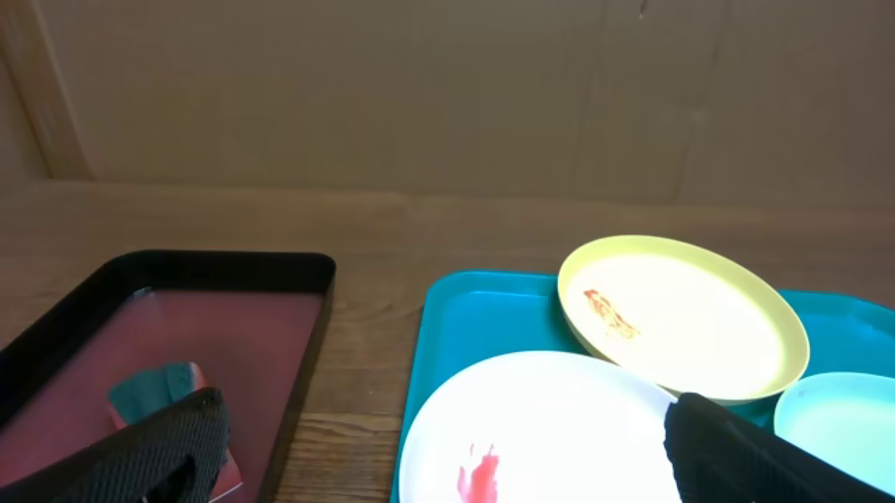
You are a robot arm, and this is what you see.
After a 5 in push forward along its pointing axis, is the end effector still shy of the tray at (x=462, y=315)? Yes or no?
Yes
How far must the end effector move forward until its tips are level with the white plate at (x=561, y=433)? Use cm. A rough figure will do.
13 cm
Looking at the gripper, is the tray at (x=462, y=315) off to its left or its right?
Right
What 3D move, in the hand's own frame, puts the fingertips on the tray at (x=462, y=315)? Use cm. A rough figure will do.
Right: 1 cm; down: 15 cm; forward: 26 cm
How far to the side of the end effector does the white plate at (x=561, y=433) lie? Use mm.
Right: 70 mm
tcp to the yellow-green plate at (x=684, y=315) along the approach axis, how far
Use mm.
253 mm
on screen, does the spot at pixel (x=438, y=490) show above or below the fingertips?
Below
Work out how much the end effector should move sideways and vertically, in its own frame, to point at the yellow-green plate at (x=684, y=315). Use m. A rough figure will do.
Right: 0.20 m; down: 0.14 m
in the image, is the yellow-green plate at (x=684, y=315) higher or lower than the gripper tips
Higher
